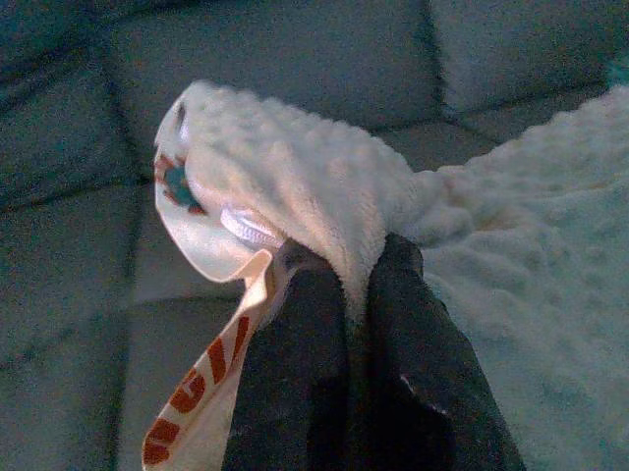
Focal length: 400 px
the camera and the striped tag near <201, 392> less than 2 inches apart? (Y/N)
N
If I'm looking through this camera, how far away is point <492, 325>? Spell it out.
Four inches
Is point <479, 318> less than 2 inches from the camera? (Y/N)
N
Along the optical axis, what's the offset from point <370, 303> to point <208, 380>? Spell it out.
One inch
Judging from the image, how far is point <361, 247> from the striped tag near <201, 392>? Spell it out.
Two inches
